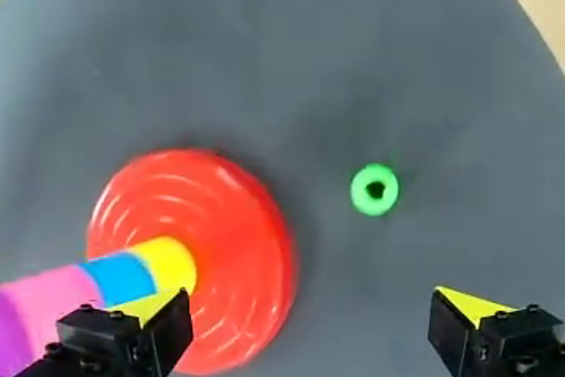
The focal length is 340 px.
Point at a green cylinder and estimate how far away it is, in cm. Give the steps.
Location: (374, 190)
Edges: (374, 164), (374, 215)
Size in the image = 215 - 164 = 51 px
True size ~ 2.6 cm
Depth = focal length * true size / size in the image = 340 * 2.6 / 51 = 17.3 cm
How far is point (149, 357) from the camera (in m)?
0.070
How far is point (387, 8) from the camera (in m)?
0.227
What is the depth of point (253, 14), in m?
0.238
